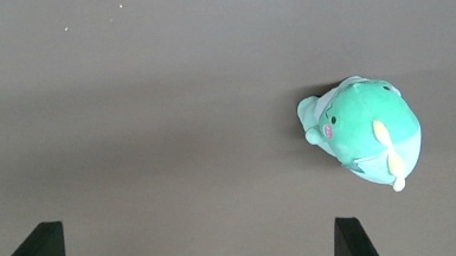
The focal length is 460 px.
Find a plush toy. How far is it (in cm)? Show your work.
Location: (363, 123)
Edge pixels: (341, 161), (391, 85)
Size in the image = sqrt((391 - 341)^2 + (161 - 85)^2) = 91 px
True size ≈ 9.8 cm
Depth = focal length * true size / size in the image = 460 * 9.8 / 91 = 49.5 cm
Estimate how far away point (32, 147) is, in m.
0.645
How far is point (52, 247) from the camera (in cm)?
14.0
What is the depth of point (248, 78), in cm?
63.9
